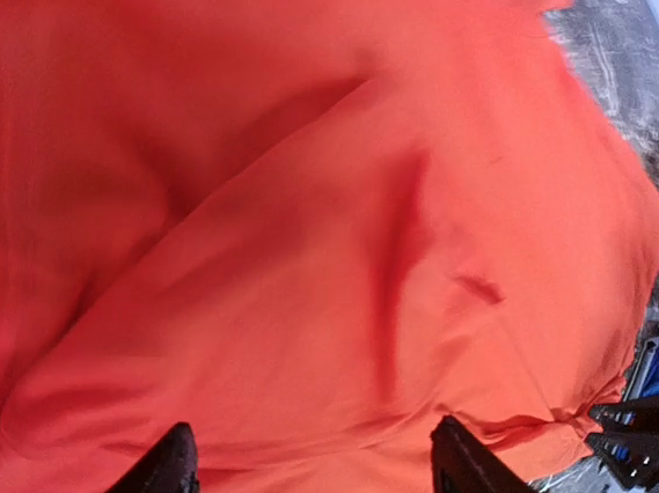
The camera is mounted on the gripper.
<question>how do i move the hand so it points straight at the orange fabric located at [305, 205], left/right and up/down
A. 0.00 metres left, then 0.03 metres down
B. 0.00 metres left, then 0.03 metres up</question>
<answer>B.</answer>
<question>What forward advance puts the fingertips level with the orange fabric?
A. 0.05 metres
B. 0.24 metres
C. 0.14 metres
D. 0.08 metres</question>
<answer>D.</answer>
